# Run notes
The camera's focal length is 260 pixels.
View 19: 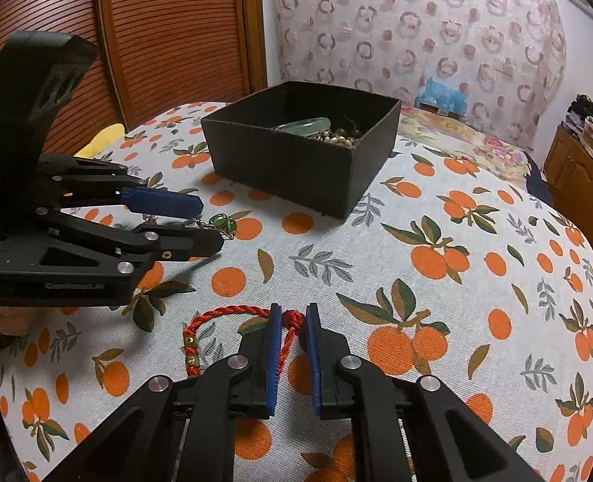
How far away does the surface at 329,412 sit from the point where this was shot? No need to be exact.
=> 0.06 m
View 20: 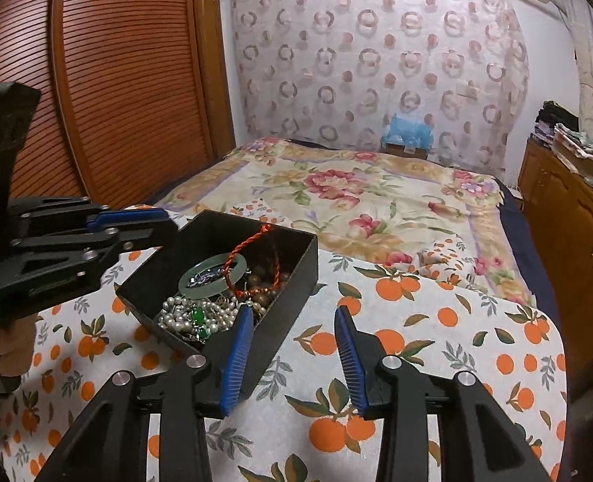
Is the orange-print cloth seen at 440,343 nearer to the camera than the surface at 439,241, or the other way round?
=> the orange-print cloth seen at 440,343
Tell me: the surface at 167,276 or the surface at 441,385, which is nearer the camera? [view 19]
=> the surface at 441,385
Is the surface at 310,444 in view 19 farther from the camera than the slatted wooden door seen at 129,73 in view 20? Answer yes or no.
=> no
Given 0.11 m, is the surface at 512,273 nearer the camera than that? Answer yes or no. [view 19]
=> no
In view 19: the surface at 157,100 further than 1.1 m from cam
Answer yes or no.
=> no
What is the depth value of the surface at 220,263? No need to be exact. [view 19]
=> 0.15 m
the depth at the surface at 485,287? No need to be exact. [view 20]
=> 0.55 m
